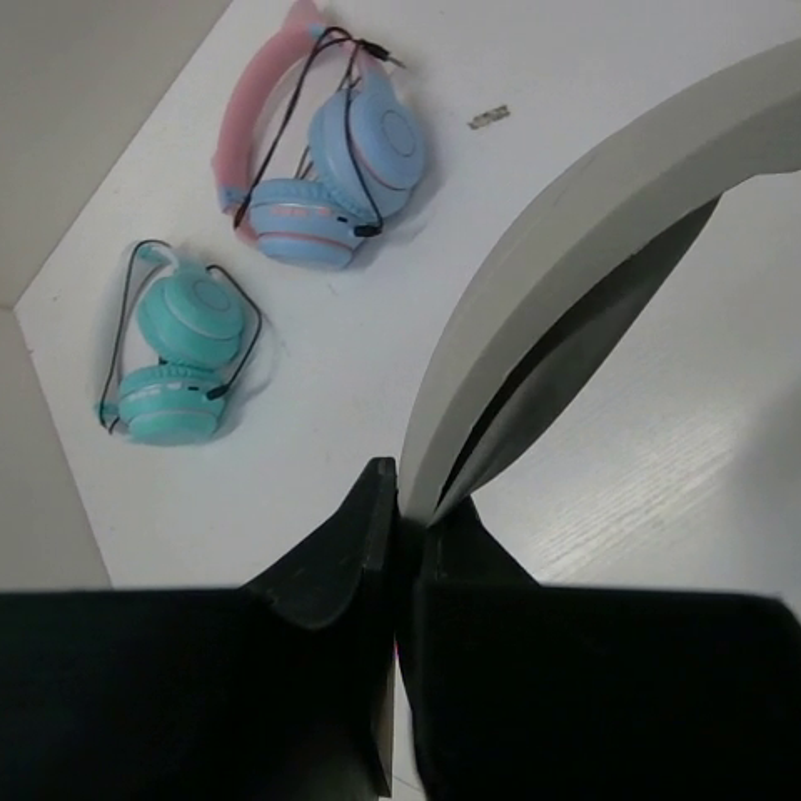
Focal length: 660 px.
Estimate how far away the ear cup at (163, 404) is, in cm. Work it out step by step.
Physical size ≈ 8.2 cm
Endpoints: (119, 404), (224, 404)
Apparent size = 224 - 119 = 105 px
Distance = focal length × physical size / apparent size = 660 × 8.2 / 105 = 51.5 cm
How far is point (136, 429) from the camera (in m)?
0.528
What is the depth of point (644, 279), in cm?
9.5
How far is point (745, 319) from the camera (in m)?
0.368
